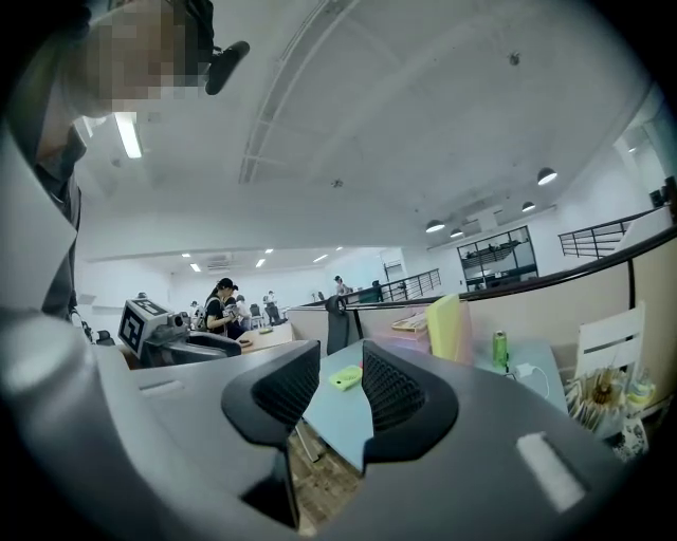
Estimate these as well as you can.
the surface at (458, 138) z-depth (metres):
2.34
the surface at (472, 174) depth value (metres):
3.43
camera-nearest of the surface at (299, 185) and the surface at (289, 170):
surface at (289, 170)
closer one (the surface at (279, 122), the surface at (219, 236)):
surface at (279, 122)
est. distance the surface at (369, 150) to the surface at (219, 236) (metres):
3.14
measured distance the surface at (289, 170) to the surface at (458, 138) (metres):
3.57
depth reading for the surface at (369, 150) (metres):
2.68
